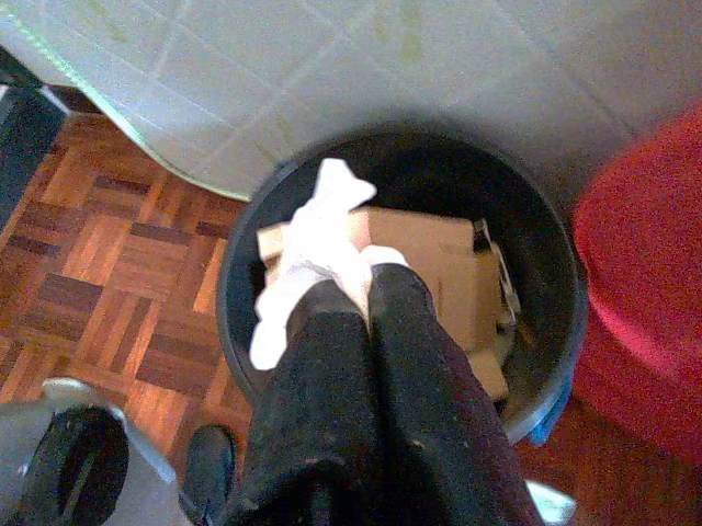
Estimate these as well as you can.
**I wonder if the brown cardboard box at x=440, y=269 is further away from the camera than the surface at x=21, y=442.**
Yep.

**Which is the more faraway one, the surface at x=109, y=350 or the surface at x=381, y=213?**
The surface at x=109, y=350.

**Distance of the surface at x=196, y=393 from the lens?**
67.0 centimetres.

